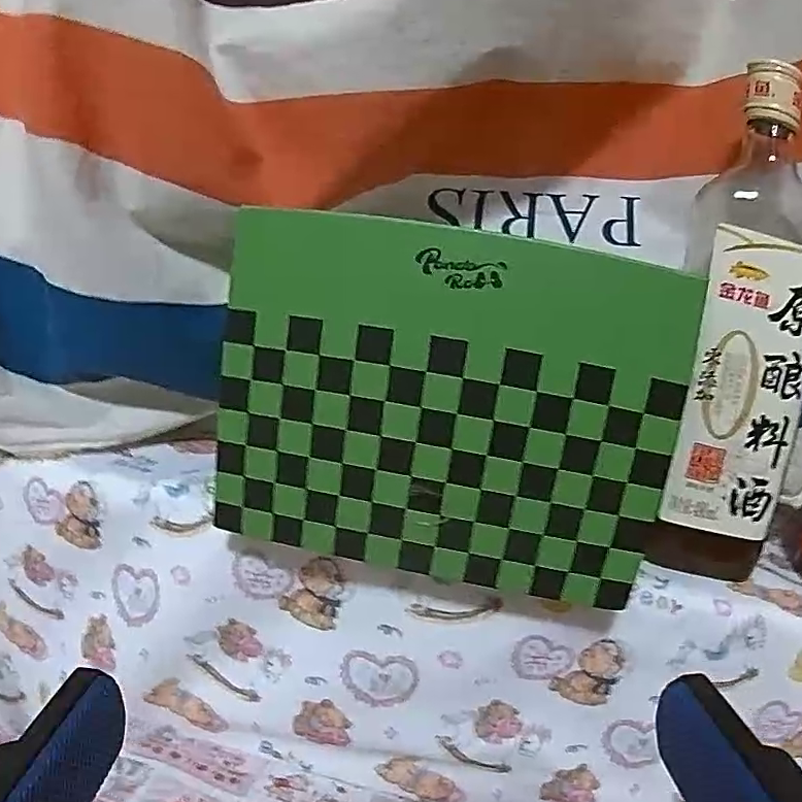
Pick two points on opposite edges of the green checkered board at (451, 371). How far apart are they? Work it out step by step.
Real span ~ 13.0 cm
Opposite edges: (418, 572), (475, 232)
Span in pixels = sqrt((475 - 418)**2 + (572 - 232)**2) = 345 px
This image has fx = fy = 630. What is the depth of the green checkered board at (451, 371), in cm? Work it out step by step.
Depth = focal length * real span / span in pixels = 630 * 13.0 / 345 = 23.7 cm
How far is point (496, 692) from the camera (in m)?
0.283
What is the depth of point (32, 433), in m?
0.306
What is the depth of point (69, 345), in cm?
30.2
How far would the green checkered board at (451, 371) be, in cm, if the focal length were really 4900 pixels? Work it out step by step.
Depth = focal length * real span / span in pixels = 4900 * 13.0 / 345 = 184.6 cm
